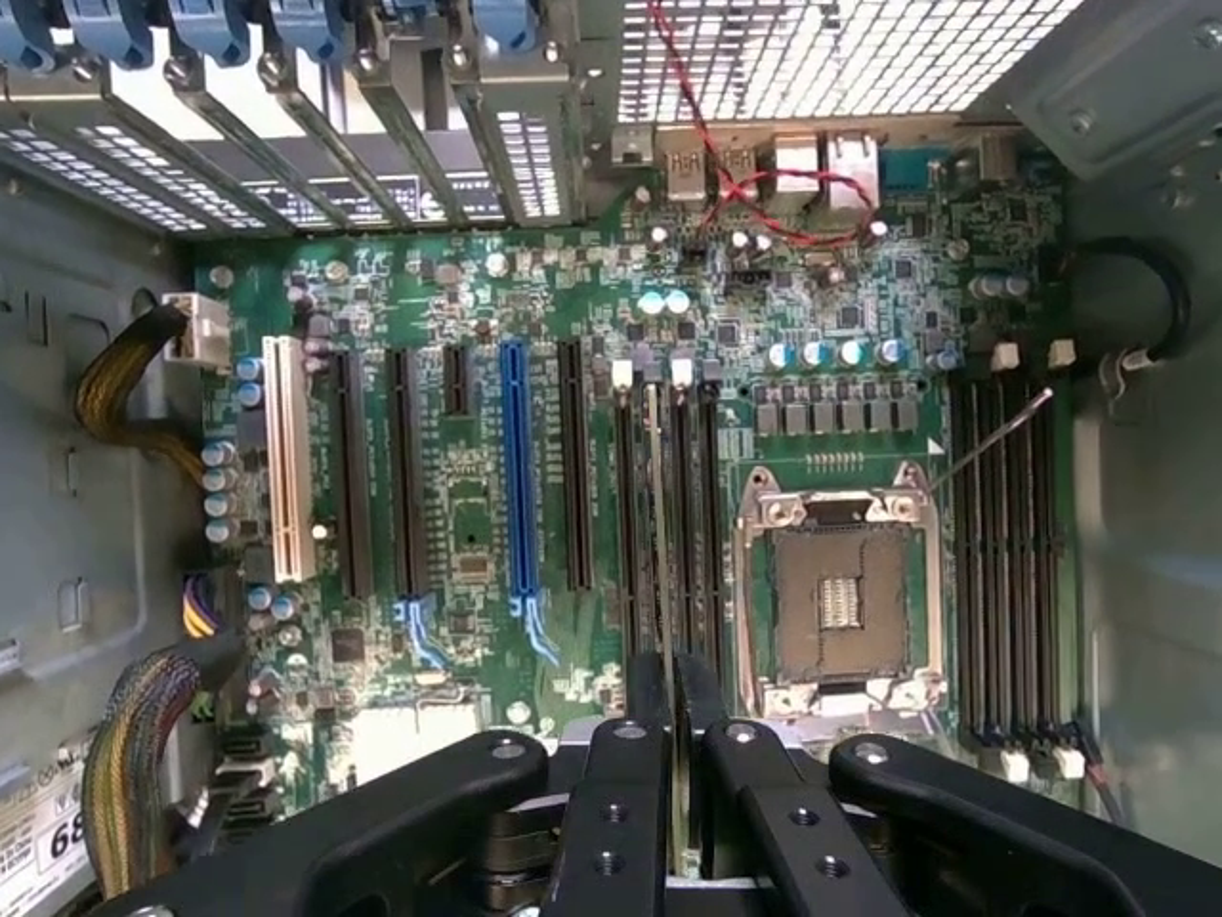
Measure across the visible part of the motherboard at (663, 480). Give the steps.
True span ~ 32.2 cm
Edge pixels: (208, 519), (1068, 446)
Apparent span = sqrt((1068 - 208)**2 + (519 - 446)**2) = 863 px
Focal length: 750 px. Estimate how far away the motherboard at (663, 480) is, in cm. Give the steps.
Depth = focal length * true span / apparent span = 750 * 32.2 / 863 = 28.0 cm
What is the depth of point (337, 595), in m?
0.279
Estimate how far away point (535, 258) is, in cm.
27.7
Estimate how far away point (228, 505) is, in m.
0.269
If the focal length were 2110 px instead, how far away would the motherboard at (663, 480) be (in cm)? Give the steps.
Depth = focal length * true span / apparent span = 2110 * 32.2 / 863 = 78.7 cm
